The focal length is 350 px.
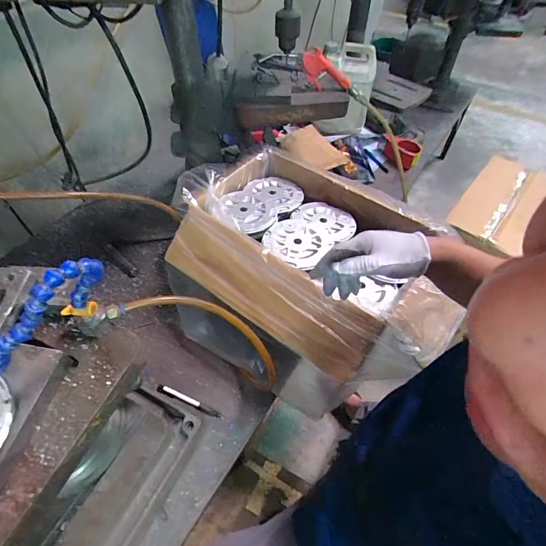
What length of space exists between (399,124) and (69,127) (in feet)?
4.088

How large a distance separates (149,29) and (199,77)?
0.753 feet

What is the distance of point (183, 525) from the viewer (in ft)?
1.832

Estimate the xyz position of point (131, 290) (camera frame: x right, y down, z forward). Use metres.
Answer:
(-0.340, 0.043, 0.841)

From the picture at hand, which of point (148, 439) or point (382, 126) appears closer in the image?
point (148, 439)

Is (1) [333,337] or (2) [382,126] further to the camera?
(2) [382,126]

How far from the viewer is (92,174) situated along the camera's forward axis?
1292mm

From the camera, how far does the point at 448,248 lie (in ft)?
1.406

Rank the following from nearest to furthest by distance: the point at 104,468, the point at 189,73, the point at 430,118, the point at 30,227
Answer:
the point at 104,468 → the point at 189,73 → the point at 30,227 → the point at 430,118

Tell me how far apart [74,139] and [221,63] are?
2.095 feet

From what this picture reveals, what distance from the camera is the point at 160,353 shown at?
725mm

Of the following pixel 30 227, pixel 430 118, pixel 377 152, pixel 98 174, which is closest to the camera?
pixel 30 227

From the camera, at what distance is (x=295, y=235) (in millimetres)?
695

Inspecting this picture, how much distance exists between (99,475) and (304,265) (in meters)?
0.472

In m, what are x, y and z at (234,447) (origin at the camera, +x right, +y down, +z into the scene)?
(-0.070, 0.316, 0.632)

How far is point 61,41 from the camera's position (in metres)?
0.913

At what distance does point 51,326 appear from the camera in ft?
1.397

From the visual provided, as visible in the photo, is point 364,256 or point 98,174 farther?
point 98,174

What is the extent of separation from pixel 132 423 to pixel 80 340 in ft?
0.816

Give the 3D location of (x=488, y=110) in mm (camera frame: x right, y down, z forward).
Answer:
(1394, -1049, 2259)

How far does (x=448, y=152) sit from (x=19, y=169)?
81.60 inches

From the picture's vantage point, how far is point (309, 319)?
589 mm

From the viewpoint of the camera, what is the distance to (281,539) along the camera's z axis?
1.735 feet
